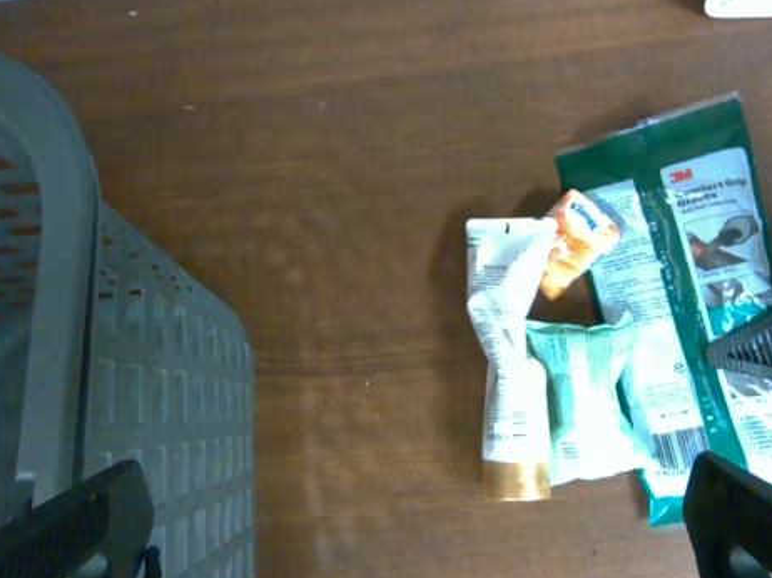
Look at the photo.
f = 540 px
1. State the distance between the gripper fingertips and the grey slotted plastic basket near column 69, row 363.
~12.8 cm.
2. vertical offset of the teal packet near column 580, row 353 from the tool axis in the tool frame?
Down: 13.2 cm.
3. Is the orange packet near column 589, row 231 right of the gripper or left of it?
Right.
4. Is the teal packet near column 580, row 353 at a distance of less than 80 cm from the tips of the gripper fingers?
Yes.
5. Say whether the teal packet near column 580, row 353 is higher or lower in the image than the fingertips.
Higher.
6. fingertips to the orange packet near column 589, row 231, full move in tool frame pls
Right: 13.0 cm / down: 6.8 cm / forward: 32.9 cm.
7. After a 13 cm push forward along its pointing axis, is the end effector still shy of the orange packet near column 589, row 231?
Yes.
